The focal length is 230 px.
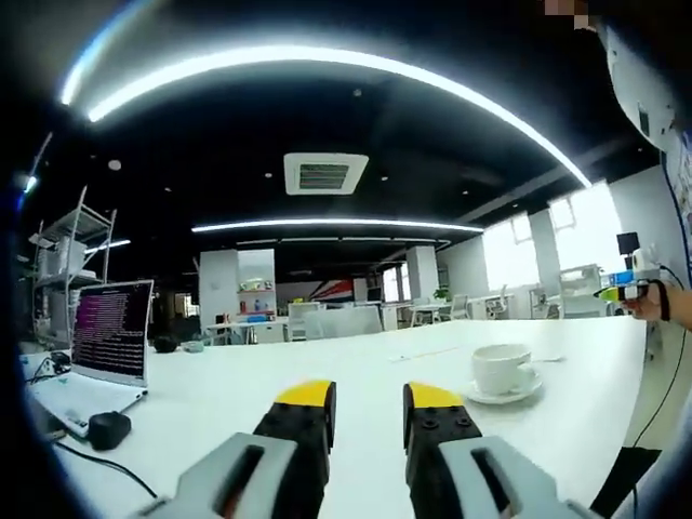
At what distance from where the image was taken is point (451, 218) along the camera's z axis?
4.618 m

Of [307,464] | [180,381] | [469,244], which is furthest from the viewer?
[469,244]

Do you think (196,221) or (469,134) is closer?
(469,134)

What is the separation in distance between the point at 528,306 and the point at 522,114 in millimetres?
3871

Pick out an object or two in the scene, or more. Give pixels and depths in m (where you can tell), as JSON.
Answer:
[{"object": "white cup", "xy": [503, 367], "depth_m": 0.253}, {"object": "black mouse", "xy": [108, 429]}, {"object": "open laptop", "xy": [100, 350]}, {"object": "white saucer", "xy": [506, 395], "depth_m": 0.247}]

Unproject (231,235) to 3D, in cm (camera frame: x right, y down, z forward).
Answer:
(-274.4, -93.6, 411.6)

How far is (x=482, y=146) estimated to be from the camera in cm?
221.4

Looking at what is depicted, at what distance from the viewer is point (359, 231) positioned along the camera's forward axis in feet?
16.215

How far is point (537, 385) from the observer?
0.751ft

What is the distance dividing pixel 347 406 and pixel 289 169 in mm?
2526

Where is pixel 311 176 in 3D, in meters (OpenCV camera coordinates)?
(-0.620, -1.230, 2.473)

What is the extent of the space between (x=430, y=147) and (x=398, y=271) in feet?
11.737

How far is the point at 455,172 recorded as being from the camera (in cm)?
284.5

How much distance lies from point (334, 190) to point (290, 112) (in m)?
1.354

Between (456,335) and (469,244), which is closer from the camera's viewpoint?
(456,335)

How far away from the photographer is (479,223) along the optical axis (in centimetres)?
489.5

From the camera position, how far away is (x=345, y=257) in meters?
5.490

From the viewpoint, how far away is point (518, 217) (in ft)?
13.642
